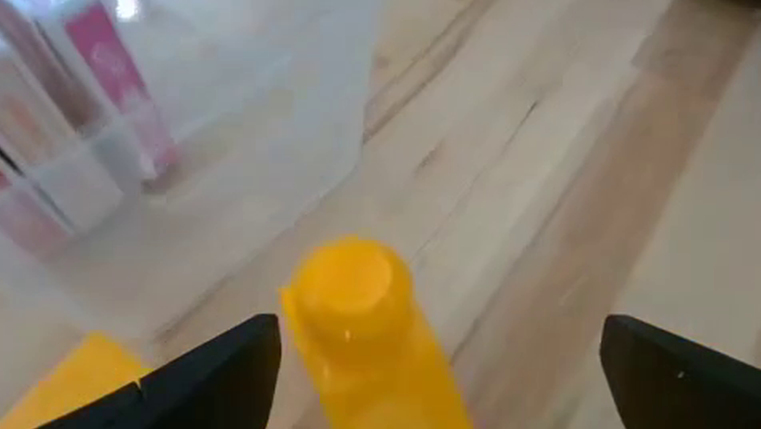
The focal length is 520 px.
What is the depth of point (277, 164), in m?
0.16
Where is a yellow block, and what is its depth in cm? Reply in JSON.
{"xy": [373, 356], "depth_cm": 11.6}
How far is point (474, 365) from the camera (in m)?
0.16
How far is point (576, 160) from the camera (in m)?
0.21
